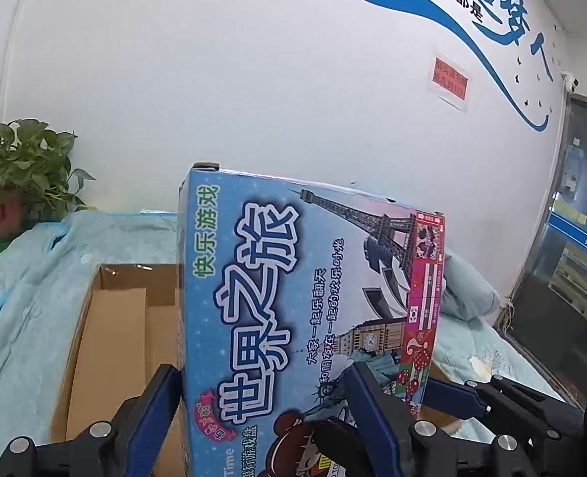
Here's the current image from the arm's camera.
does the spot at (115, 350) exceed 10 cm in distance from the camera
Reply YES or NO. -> YES
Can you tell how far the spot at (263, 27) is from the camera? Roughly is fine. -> 80 cm
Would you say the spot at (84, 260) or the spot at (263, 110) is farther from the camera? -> the spot at (263, 110)
